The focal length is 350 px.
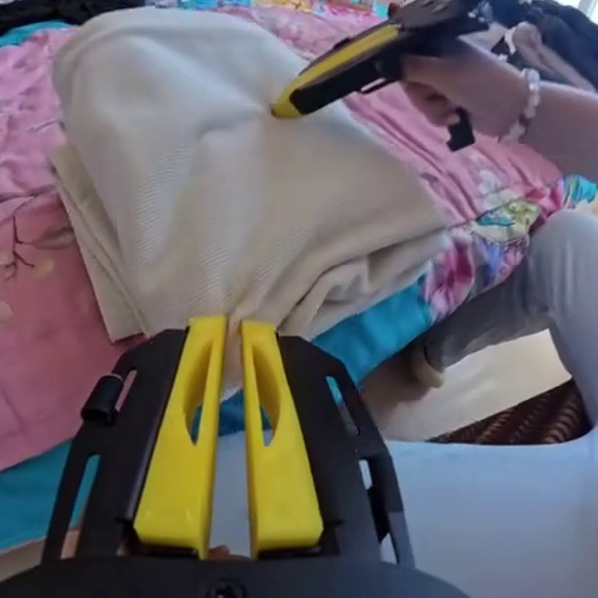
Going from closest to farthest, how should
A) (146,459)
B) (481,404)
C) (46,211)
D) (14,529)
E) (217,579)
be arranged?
(217,579) < (146,459) < (14,529) < (46,211) < (481,404)

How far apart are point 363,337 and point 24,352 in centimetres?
32.2

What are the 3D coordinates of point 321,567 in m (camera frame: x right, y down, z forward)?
(0.005, 0.044, 0.049)

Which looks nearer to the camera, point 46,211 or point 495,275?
point 46,211

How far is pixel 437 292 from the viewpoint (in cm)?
44.8

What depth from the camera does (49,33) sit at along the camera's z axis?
1.697 feet

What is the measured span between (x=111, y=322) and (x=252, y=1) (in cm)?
116.0

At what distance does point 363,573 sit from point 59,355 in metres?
0.260

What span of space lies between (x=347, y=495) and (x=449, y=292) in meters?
0.443

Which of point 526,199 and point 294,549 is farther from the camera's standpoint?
point 526,199

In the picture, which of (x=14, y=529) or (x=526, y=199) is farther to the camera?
(x=526, y=199)

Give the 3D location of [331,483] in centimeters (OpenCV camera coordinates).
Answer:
(0.8, 3.9, 6.9)

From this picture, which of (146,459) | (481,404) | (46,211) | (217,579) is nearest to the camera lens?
(217,579)

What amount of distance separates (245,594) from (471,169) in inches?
24.30

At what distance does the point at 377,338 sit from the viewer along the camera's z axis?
392 millimetres

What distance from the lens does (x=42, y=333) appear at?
224 millimetres

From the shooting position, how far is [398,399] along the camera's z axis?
93.5 centimetres

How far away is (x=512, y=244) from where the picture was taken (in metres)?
0.513

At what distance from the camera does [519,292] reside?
609mm

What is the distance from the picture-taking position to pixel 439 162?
50.4 centimetres

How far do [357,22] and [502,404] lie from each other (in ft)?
4.275

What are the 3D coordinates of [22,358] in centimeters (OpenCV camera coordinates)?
(-20.7, 4.4, 21.0)

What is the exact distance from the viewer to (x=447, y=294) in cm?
46.1
